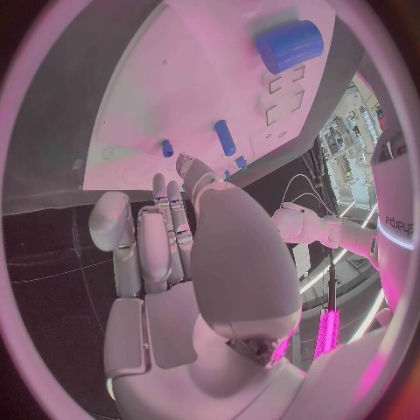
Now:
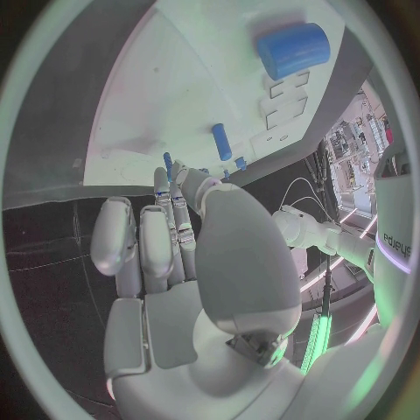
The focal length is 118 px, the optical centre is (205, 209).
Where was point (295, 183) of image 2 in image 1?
[294, 180]
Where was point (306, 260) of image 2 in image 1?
[309, 257]
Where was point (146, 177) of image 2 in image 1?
[147, 180]
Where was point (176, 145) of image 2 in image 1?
[180, 143]
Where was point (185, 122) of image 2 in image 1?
[189, 120]
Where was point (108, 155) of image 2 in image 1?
[110, 154]
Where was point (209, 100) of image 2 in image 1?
[213, 96]
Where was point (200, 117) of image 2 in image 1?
[204, 114]
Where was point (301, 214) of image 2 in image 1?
[302, 210]
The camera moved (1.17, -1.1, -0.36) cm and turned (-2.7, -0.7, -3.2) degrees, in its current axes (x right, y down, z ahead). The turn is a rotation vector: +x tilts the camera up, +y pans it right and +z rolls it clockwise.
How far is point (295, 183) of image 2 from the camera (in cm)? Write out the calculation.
In image 1: (294, 180)
Lens distortion: too large to triangulate
Depth ~ 62.1 cm
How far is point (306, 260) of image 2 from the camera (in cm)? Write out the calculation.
In image 1: (309, 257)
Lens distortion: too large to triangulate
Depth ~ 97.0 cm
